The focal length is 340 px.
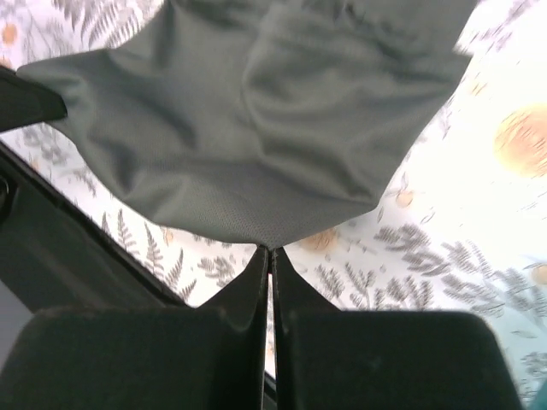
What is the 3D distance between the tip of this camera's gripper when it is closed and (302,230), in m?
0.02

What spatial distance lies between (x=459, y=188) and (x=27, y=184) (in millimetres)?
392

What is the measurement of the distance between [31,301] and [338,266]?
33.2 cm

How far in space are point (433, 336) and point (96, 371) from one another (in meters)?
0.03

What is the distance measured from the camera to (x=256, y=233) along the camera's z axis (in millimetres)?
150

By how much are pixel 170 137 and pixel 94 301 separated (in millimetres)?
200

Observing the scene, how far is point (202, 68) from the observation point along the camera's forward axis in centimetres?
24.3

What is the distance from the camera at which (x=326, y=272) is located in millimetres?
238

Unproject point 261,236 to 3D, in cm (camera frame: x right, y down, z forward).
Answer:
(-0.6, 1.2, 14.9)

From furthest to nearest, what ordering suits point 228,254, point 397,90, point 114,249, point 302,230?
1. point 114,249
2. point 228,254
3. point 397,90
4. point 302,230

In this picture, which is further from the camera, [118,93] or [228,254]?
[228,254]

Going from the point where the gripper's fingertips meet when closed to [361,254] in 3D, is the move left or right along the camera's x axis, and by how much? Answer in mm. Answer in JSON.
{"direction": "right", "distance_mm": 61}

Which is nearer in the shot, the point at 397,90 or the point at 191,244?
the point at 397,90

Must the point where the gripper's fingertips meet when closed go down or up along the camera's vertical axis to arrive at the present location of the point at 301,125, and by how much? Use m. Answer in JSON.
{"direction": "up", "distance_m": 0.072}

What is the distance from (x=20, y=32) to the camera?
12.83 inches

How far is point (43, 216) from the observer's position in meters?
0.34

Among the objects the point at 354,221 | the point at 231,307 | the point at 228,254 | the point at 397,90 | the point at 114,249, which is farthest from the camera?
the point at 114,249

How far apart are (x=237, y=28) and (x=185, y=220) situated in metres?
0.15

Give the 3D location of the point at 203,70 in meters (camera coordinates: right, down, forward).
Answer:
(-0.051, -0.100, 0.243)

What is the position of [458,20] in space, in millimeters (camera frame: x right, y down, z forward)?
(109, -111, 195)

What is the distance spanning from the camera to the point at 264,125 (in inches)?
8.64

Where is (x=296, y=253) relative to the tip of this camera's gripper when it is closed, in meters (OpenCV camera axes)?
(0.018, 0.013, 0.096)

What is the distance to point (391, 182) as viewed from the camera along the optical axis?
8.57 inches

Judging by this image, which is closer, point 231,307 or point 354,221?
point 231,307

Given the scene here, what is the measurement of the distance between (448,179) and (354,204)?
6.2 cm

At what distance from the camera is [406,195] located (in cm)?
21.5

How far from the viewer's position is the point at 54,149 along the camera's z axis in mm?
323
